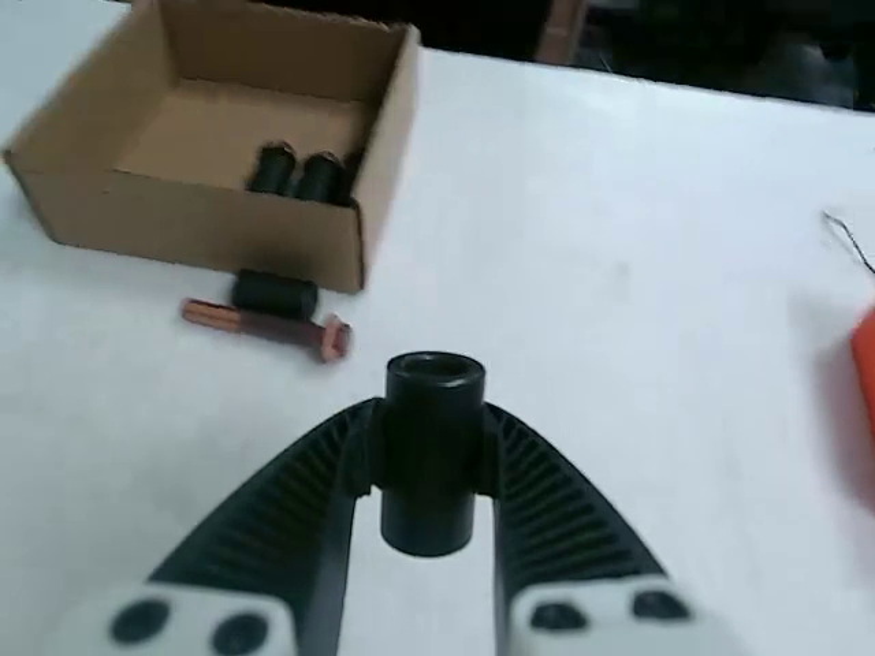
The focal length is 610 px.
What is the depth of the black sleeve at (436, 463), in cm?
13.4
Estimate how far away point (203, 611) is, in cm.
7.5
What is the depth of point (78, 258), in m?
0.288
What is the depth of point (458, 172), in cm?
35.5
